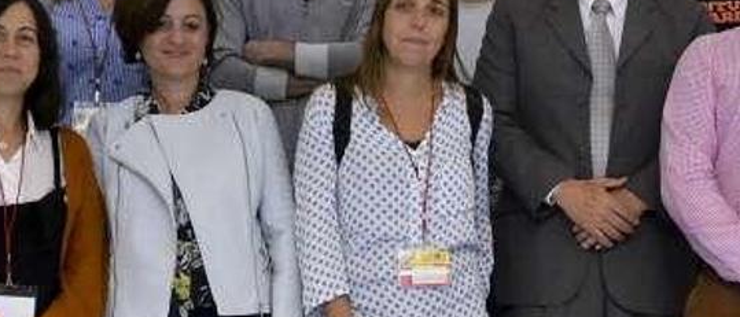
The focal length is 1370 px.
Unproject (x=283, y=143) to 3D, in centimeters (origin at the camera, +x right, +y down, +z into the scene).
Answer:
(-21, -4, 331)

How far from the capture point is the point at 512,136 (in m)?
2.98

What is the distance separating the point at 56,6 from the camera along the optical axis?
3354mm

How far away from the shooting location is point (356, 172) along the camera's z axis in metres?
2.88

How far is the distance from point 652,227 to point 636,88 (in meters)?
0.32

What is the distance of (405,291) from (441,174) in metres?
0.26

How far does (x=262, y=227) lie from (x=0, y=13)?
694 millimetres

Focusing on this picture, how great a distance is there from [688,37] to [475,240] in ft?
2.35

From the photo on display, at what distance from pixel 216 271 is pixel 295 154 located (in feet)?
1.22

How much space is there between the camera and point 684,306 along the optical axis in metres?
2.91

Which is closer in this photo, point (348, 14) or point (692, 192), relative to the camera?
point (692, 192)

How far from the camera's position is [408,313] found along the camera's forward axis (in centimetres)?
280

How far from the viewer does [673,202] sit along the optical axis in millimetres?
2791

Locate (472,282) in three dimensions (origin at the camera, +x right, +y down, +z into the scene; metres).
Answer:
(0.22, 0.26, 2.88)

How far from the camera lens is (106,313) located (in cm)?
282

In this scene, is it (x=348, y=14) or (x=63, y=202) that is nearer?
(x=63, y=202)

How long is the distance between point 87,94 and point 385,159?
836 mm

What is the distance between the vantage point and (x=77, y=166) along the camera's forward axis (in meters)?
2.81

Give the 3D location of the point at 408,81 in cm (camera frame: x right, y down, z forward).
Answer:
(8, -17, 298)

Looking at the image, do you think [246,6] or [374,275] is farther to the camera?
[246,6]

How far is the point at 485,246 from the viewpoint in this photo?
9.57ft
